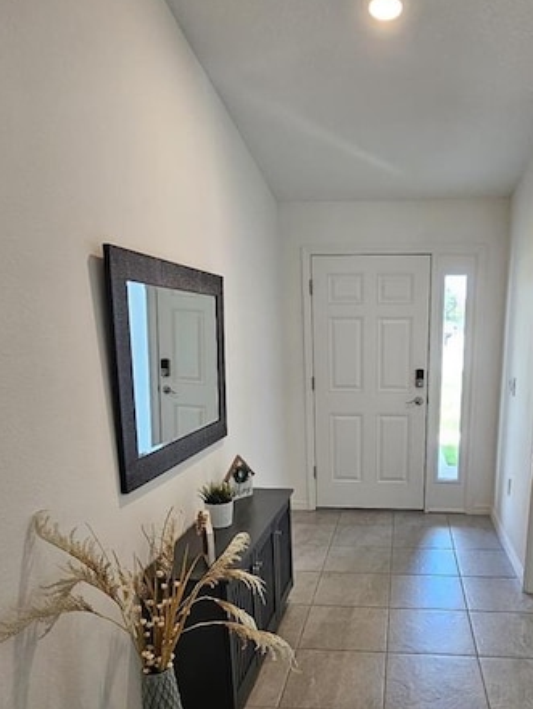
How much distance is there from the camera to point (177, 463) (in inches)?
84.6

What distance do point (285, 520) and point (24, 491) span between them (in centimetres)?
171

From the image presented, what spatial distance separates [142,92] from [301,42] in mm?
765

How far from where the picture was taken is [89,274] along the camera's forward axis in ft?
5.52

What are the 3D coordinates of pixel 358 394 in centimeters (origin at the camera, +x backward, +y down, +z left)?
(-425, 35, -74)

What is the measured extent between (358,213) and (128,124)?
2.52 metres

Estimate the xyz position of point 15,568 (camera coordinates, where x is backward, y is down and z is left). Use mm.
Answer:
(-1255, 495, 559)

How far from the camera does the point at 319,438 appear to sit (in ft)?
14.3

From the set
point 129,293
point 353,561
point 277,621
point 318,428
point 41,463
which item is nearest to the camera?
point 41,463

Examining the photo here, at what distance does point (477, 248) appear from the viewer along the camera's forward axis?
4.00 meters

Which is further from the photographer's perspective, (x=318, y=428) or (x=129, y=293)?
(x=318, y=428)

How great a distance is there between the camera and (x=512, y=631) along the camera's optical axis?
2.30 m

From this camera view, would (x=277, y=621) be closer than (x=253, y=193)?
Yes

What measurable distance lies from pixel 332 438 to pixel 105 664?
2.96m

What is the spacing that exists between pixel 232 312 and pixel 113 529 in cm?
161

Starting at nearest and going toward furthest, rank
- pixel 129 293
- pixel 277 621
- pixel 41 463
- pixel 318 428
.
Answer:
pixel 41 463 → pixel 129 293 → pixel 277 621 → pixel 318 428

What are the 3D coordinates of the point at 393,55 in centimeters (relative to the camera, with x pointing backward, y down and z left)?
(-248, -118, -55)

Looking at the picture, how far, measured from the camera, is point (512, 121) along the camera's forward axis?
2909mm

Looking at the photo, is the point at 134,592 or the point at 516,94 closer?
the point at 134,592

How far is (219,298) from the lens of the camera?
275cm

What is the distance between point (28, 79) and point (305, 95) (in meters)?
1.66

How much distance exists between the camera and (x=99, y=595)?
1588mm

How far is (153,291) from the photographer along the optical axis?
79.8 inches
